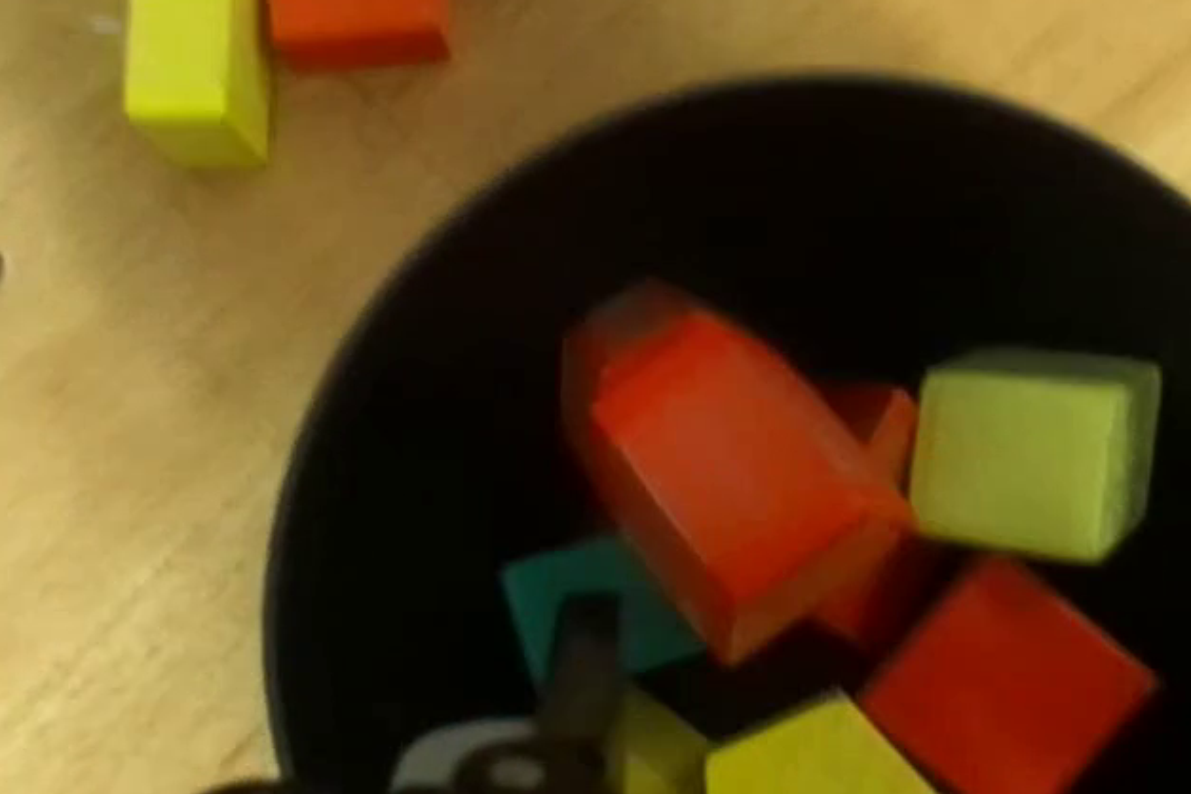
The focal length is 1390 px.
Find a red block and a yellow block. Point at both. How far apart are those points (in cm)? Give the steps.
Red block: at (1005, 694), depth: about 23.7 cm
Yellow block: at (196, 63), depth: about 25.4 cm
Difference in the image plane: about 18.3 cm
Depth difference = 25.4 - 23.7 = 1.7 cm
Total distance = sqrt(difference in the image plane^2 + depth difference^2) = sqrt(18.3^2 + 1.7^2) = 18.4 cm
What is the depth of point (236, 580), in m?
0.274
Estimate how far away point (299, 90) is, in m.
0.283
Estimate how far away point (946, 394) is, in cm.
23.8
